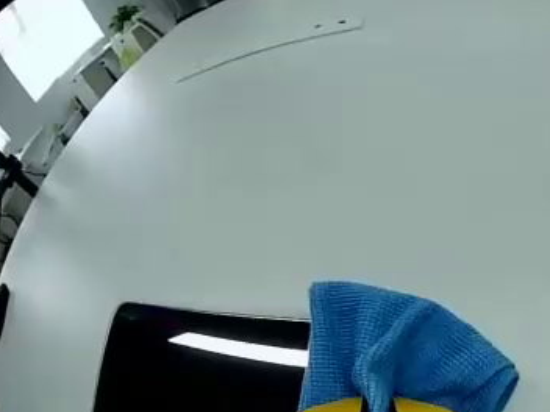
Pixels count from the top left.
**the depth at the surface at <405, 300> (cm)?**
10.7cm

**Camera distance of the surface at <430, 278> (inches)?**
5.3in

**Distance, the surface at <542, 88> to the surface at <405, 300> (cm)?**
20.9cm

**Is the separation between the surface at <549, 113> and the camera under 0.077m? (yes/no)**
no

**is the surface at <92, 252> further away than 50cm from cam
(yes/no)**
no

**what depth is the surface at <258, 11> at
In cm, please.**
57.8cm

